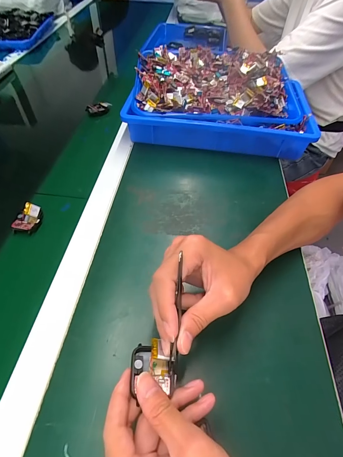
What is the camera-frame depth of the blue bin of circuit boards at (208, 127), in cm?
56.2
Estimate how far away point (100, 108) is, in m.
0.602
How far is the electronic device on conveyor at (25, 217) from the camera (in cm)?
39.0
